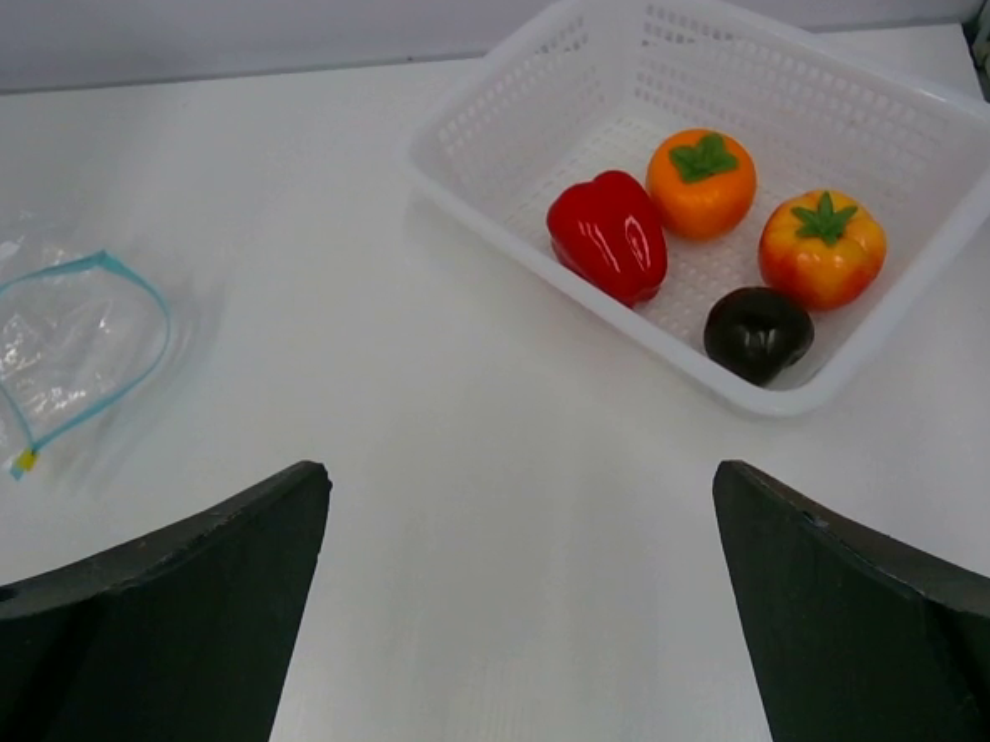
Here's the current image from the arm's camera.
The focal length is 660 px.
fingertips → the pepper located at (x=604, y=223): 32.4cm.
end effector lateral offset to the orange fruit located at (x=699, y=172): Right: 12.2cm.
the orange fruit located at (x=699, y=172) camera depth: 46.4cm.
